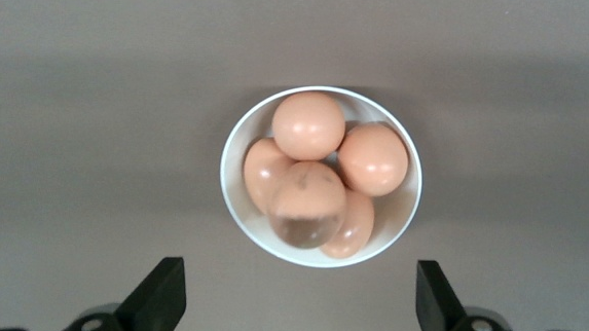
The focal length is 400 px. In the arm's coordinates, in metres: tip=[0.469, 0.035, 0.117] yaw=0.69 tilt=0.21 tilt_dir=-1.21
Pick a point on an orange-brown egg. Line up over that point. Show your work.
Orange-brown egg: at (372, 155)
Where the gripper would land: (313, 220)
Offset right in the picture ≈ 0.030 m
Offset up in the picture ≈ 0.021 m
Picture right, in the arm's axes = (cos(yaw), sin(yaw)) = (cos(0.69), sin(0.69)) = (0.771, 0.637)
Picture up, in the arm's axes = (-sin(yaw), cos(yaw)) = (-0.637, 0.771)
Move = offset right × picture right + offset up × picture up = 0.030 × (0.771, 0.637) + 0.021 × (-0.637, 0.771) = (0.010, 0.035) m
Goal = tip + move = (0.469, 0.035) + (0.010, 0.035) = (0.479, 0.070) m
Length of the move = √(0.010² + 0.035²) = 0.036 m
Lined up to begin with (within 0.02 m)? 0.036 ≥ 0.02, so no
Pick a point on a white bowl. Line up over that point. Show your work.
White bowl: at (397, 207)
Where the gripper would land: (313, 220)
Offset right in the picture ≈ 0.047 m
Offset up in the picture ≈ -0.020 m, ignoring height (the point only appears above the landing spot because of the viewpoint)
Picture right, in the arm's axes = (cos(yaw), sin(yaw)) = (cos(0.69), sin(0.69)) = (0.771, 0.637)
Picture up, in the arm's axes = (-sin(yaw), cos(yaw)) = (-0.637, 0.771)
Move = offset right × picture right + offset up × picture up = 0.047 × (0.771, 0.637) + (-0.020) × (-0.637, 0.771) = (0.049, 0.015) m
Goal = tip + move = (0.469, 0.035) + (0.049, 0.015) = (0.518, 0.050) m
Length of the move = √(0.049² + 0.015²) = 0.051 m
Lined up to begin with (within 0.02 m)? 0.051 ≥ 0.02, so no
